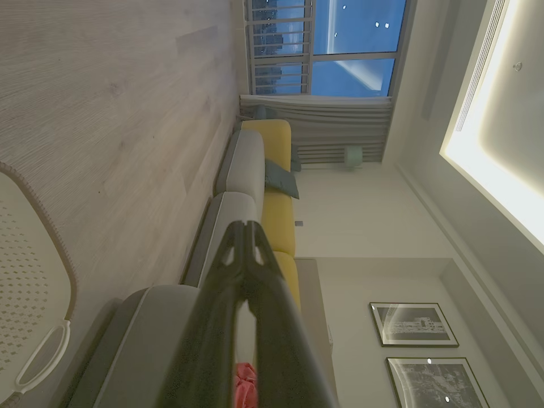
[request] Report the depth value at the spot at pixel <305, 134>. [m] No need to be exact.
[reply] From the lens, the spot at pixel <305, 134> is about 4.24 m away.
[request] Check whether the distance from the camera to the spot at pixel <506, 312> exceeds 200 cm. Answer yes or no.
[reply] yes
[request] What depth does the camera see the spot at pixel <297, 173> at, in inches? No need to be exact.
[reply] In camera coordinates, the spot at pixel <297, 173> has a depth of 171 in.
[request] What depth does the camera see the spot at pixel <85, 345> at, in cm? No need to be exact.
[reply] In camera coordinates, the spot at pixel <85, 345> has a depth of 70 cm.
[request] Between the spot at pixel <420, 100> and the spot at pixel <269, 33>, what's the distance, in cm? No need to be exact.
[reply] Going straight from the spot at pixel <420, 100> to the spot at pixel <269, 33> covers 236 cm.
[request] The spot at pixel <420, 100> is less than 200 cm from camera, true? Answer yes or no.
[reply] no
